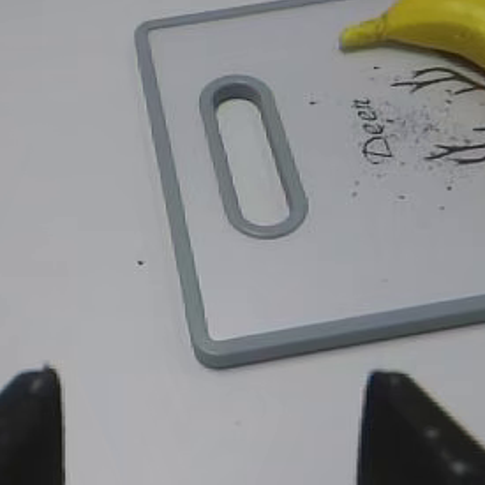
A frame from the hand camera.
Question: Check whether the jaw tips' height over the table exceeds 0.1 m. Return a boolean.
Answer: true

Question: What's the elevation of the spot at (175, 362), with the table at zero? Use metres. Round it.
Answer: about 0.00 m

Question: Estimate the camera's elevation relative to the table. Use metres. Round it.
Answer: about 0.34 m

